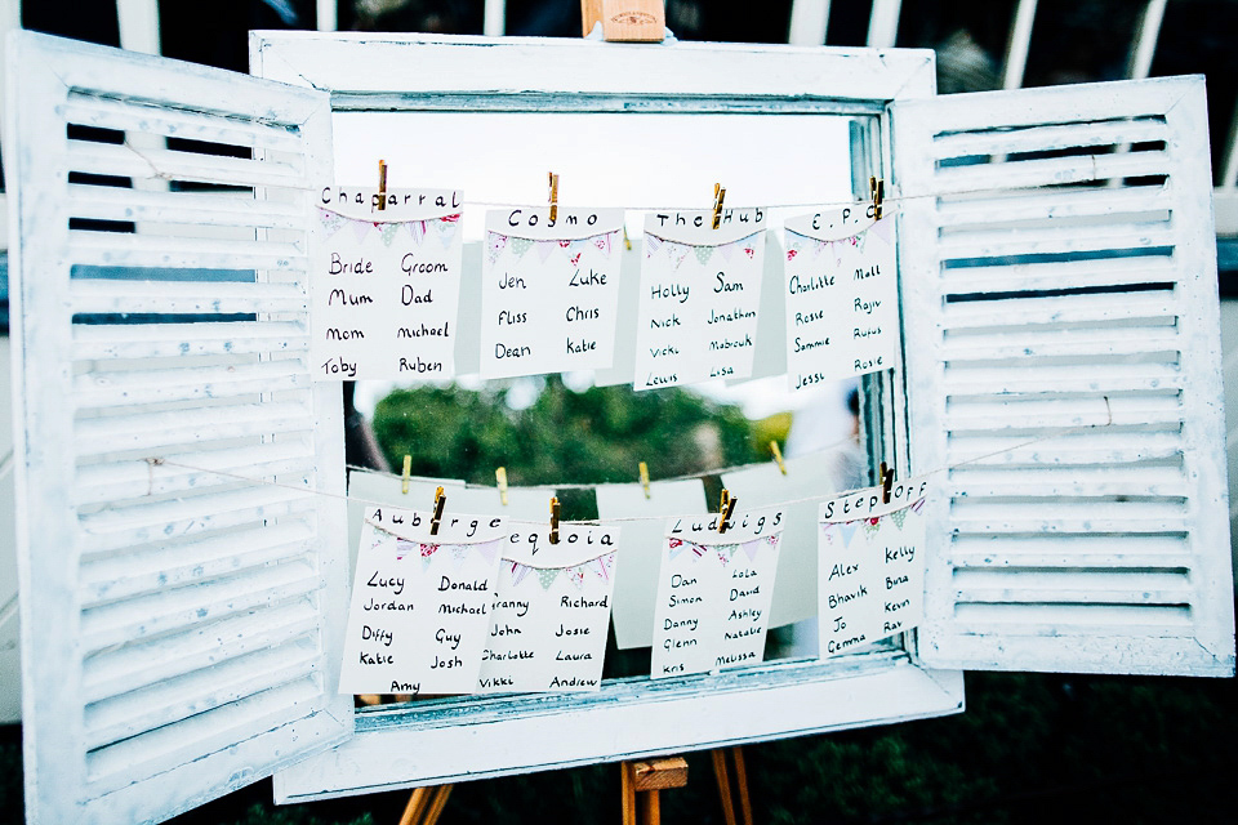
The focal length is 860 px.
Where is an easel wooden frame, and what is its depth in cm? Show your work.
Pixel: (642, 698)
Edge pixels: (601, 43), (627, 759)
Size in pixels = sqrt((627 - 601)**2 + (759 - 43)**2) = 716 px
Actual size ~ 56.1 cm
Depth = focal length * actual size / size in pixels = 860 * 56.1 / 716 = 67.4 cm
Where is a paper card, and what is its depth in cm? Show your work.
Pixel: (384, 285)
Edge pixels: (377, 378), (395, 190)
Size in pixels = sqrt((395 - 377)**2 + (378 - 190)**2) = 189 px
Actual size ~ 13.5 cm
Depth = focal length * actual size / size in pixels = 860 * 13.5 / 189 = 61.4 cm
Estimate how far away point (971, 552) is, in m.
0.716
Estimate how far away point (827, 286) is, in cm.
68.2
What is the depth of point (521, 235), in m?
0.627
